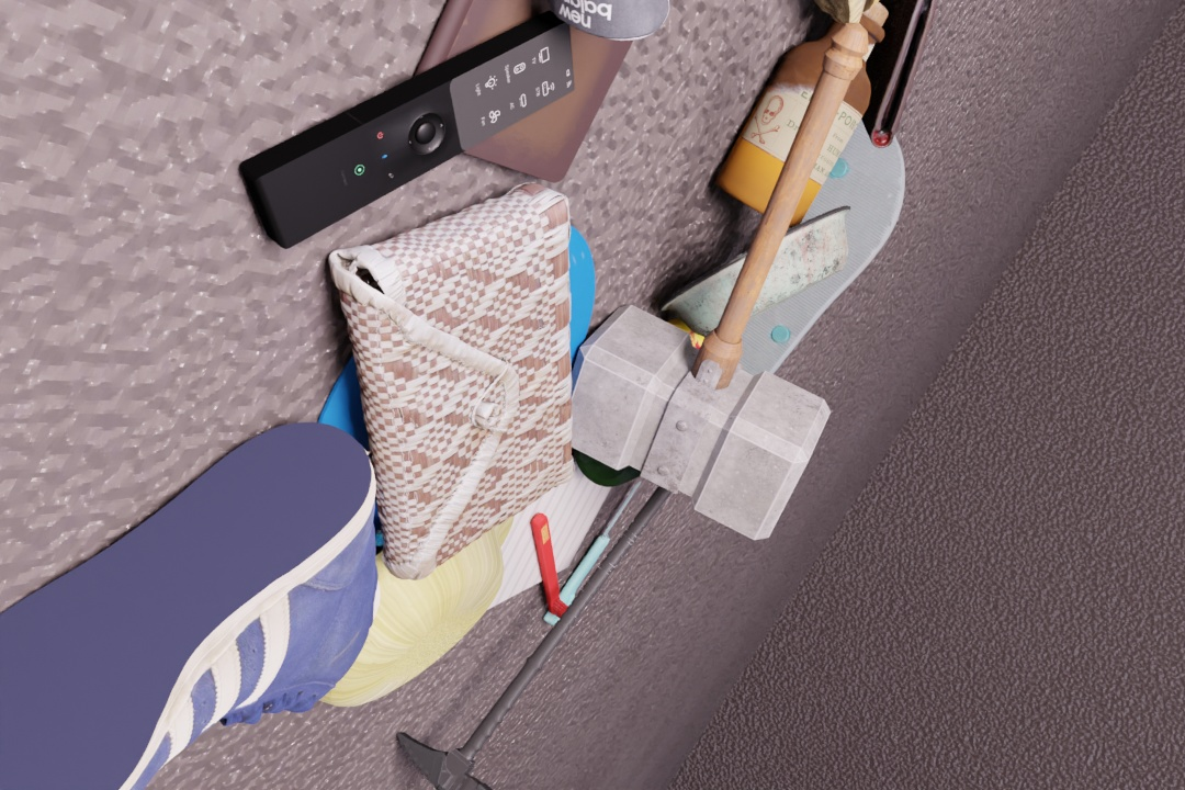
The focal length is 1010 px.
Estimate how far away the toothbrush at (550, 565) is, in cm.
84.8
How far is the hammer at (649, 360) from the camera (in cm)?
61.8
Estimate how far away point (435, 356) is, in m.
0.475
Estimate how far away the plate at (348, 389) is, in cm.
57.9
